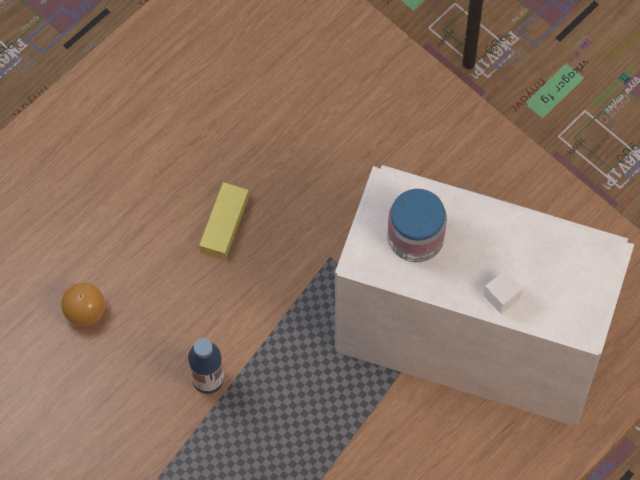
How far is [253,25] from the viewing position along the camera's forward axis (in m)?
3.923

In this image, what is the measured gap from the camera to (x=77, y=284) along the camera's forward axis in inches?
144.13

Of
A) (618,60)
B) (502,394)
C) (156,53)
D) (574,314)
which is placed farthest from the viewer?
(618,60)

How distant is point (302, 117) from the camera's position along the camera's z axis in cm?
384.9

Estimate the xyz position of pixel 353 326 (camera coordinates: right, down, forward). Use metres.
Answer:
(0.055, 0.141, 3.535)

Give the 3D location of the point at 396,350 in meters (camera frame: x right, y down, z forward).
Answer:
(0.126, 0.182, 3.570)

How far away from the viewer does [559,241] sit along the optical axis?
3.377 meters

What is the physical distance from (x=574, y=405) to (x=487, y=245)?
1.116 feet

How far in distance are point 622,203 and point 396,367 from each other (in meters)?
1.061

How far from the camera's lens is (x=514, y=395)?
357.8cm

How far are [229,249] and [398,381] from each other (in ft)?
1.238

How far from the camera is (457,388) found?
11.934 feet

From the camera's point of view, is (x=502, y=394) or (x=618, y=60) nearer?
(x=502, y=394)

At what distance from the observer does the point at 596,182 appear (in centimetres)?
454.9

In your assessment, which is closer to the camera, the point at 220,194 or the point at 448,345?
the point at 448,345

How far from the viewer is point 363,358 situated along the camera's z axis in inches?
143.94

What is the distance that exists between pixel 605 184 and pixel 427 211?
1.329 metres
